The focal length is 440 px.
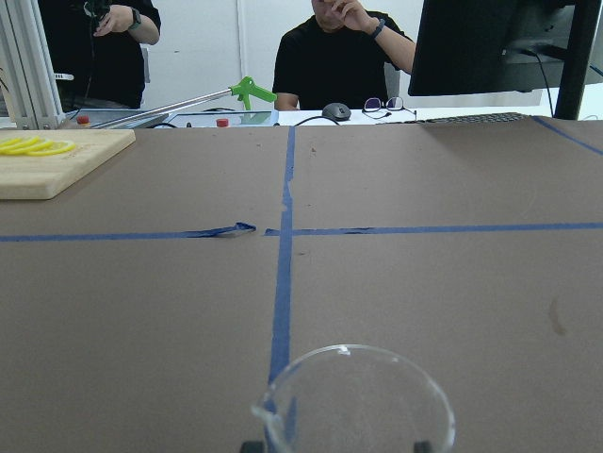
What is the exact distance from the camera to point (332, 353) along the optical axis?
0.230 metres

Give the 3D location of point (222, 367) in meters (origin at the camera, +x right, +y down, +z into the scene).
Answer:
(-0.041, 0.073, 0.224)

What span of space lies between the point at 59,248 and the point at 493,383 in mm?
320

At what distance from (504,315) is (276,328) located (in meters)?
0.136

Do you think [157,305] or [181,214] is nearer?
[157,305]

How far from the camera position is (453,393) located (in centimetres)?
20.7

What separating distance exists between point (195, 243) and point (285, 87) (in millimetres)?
1449

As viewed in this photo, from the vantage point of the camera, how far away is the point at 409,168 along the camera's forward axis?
1.695 ft

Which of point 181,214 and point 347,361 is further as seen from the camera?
point 181,214

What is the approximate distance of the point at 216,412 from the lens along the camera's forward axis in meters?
0.198

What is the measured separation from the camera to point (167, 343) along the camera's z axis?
0.794 ft

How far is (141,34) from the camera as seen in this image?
1619 millimetres

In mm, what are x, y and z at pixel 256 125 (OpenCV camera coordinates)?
(-112, -244, 1064)

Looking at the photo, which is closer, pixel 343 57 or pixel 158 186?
pixel 158 186

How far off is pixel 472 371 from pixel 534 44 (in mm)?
777

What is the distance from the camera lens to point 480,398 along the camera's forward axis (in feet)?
0.669

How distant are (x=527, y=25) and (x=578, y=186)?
455mm

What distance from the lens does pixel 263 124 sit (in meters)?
1.072

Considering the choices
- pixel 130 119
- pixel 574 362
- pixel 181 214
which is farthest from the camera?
pixel 130 119

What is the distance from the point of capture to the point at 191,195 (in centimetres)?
44.3

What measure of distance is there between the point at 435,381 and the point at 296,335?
0.255 ft

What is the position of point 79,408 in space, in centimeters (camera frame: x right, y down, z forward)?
(-10.3, 8.5, 20.1)

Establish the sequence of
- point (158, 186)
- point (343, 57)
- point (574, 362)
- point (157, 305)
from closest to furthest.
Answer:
point (574, 362) → point (157, 305) → point (158, 186) → point (343, 57)
